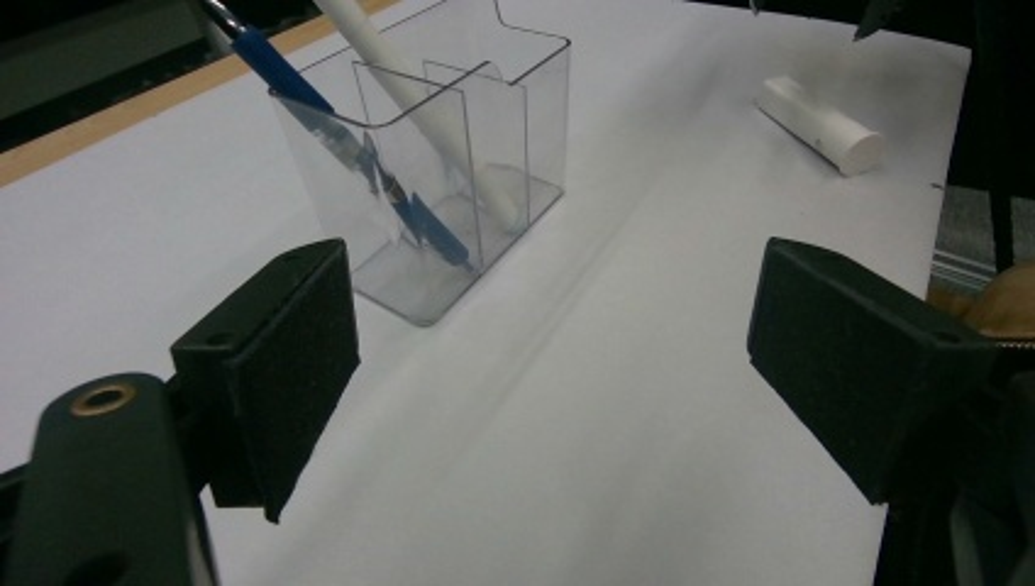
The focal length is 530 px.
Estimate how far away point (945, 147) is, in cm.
32.5
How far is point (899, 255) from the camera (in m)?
0.262
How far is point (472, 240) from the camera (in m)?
0.243
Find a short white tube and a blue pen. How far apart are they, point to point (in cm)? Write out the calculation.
Short white tube: pixel (821, 120), depth ≈ 31.4 cm
Blue pen: pixel (347, 152), depth ≈ 18.9 cm
Difference in the image plane ≈ 24.9 cm
Depth difference = 31.4 − 18.9 = 12.5 cm
Total distance = √(difference in the image plane² + depth difference²) = √(24.9² + 12.5²) = 27.9 cm
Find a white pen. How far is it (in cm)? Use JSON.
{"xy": [421, 111], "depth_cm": 18.1}
